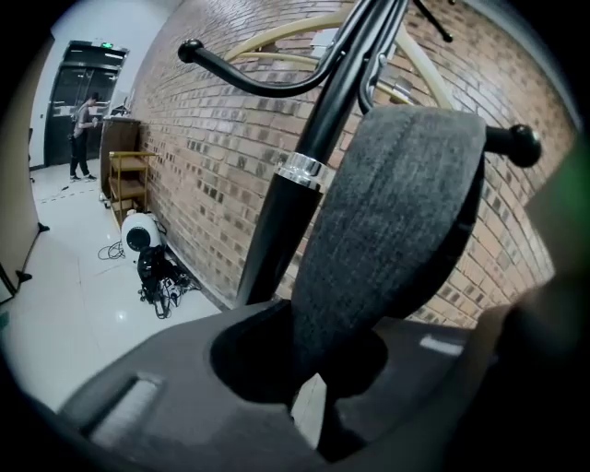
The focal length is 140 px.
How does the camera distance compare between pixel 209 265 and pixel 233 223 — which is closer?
pixel 233 223

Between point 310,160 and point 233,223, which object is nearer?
point 310,160

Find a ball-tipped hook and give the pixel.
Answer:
[523, 145]

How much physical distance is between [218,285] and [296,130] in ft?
2.917

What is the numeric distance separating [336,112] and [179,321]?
1129mm

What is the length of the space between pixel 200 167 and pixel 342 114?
752 mm

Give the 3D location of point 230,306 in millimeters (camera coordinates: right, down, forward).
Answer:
(-411, 455, 774)

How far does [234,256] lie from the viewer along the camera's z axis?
0.638m

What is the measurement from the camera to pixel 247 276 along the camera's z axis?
145mm

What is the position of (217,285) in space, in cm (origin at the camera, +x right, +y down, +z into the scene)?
(-48.9, 31.8, 77.7)

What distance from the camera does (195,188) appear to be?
628 mm

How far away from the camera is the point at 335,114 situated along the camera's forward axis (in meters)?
0.085

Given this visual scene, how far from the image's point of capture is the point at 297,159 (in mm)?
102

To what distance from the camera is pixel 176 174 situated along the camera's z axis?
26.63 inches

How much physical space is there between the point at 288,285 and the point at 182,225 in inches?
30.85

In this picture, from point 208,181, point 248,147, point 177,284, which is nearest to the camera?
point 248,147

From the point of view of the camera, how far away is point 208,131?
0.508m

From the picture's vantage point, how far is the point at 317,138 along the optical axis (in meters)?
0.095
